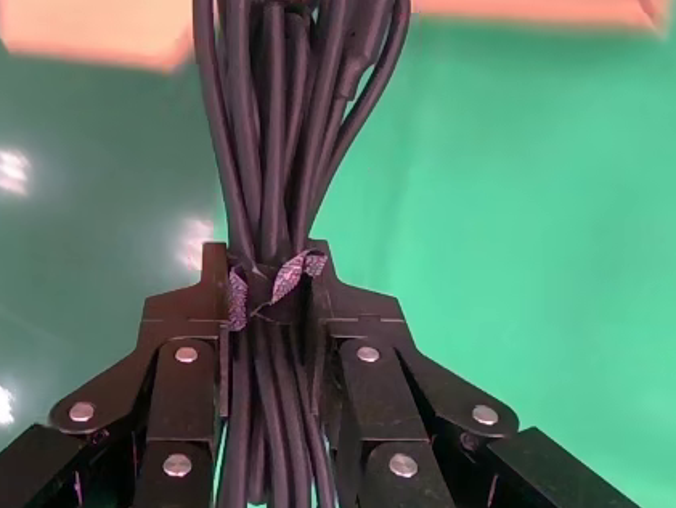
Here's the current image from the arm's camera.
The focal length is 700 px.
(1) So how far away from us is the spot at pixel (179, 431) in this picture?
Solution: It's about 0.100 metres away.
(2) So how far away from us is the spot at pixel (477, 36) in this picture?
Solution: It's about 0.325 metres away.
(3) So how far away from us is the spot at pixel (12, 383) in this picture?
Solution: It's about 0.518 metres away.
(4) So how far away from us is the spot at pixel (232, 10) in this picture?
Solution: It's about 0.137 metres away.
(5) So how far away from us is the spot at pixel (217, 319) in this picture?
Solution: It's about 0.134 metres away.
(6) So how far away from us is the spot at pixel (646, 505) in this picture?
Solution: It's about 0.325 metres away.
